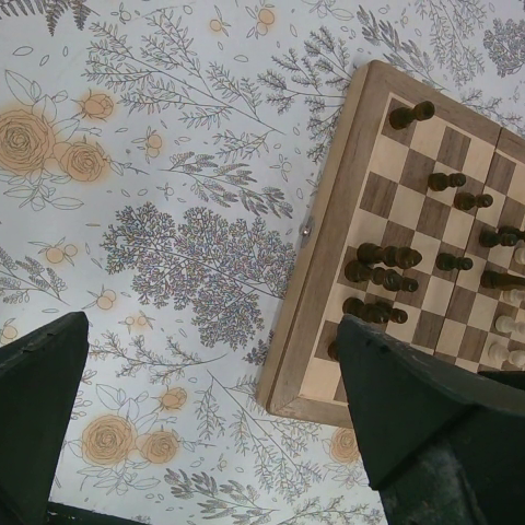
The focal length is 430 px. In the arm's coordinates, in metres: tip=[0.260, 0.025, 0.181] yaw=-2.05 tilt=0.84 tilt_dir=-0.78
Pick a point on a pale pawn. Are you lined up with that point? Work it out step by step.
Pale pawn: pixel (505, 325)
Going straight down, the gripper lands at: (136, 276)
Error right in the image ≈ 0.334 m
Error up in the image ≈ -0.048 m
Image right, in the arm's axes = (cos(yaw), sin(yaw)) = (cos(-2.05), sin(-2.05)) = (-0.461, -0.887)
Image up, in the arm's axes = (-sin(yaw), cos(yaw)) = (0.887, -0.461)
Move = error right × image right + error up × image up = 0.334 × (-0.461, -0.887) + (-0.048) × (0.887, -0.461) = (-0.197, -0.274) m
Goal = tip + move = (0.260, 0.025) + (-0.197, -0.274) = (0.063, -0.249) m
Length of the move = √((-0.197)² + (-0.274)²) = 0.337 m
Lined up (within 0.02 m)? 0.337 ≥ 0.02, so no
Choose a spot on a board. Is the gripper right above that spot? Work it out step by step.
Board: pixel (374, 197)
Going straight down, the gripper lands at: (136, 276)
Error right in the image ≈ 0.185 m
Error up in the image ≈ 0.062 m
Image right, in the arm's axes = (cos(yaw), sin(yaw)) = (cos(-2.05), sin(-2.05)) = (-0.461, -0.887)
Image up, in the arm's axes = (-sin(yaw), cos(yaw)) = (0.887, -0.461)
Move = error right × image right + error up × image up = 0.185 × (-0.461, -0.887) + 0.062 × (0.887, -0.461) = (-0.030, -0.193) m
Goal = tip + move = (0.260, 0.025) + (-0.030, -0.193) = (0.230, -0.168) m
Length of the move = √((-0.030)² + (-0.193)²) = 0.195 m
Lined up (within 0.02 m)? 0.195 ≥ 0.02, so no
